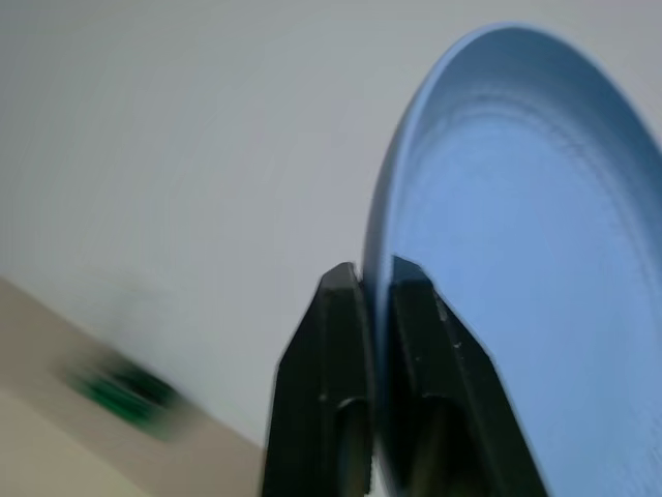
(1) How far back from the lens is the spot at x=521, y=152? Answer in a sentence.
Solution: In this image, the depth of the spot at x=521, y=152 is roughly 15.4 cm.
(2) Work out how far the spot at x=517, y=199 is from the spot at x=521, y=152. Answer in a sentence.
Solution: In the real scene, the spot at x=517, y=199 and the spot at x=521, y=152 are separated by 1.9 cm, point to point.
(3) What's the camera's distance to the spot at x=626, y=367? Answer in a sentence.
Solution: The picture puts the spot at x=626, y=367 at a depth of 16.6 cm.
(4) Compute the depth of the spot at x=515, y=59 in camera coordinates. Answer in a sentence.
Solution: The camera sees the spot at x=515, y=59 at a depth of 13.8 cm.
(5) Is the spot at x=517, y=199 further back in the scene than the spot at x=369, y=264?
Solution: yes
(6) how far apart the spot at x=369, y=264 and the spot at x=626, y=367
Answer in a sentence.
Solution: The estimated distance from the spot at x=626, y=367 to the spot at x=369, y=264 is 15.0 cm.
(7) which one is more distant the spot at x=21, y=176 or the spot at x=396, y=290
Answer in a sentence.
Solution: Of the spot at x=21, y=176 and the spot at x=396, y=290, the more remote from the camera is the spot at x=21, y=176.
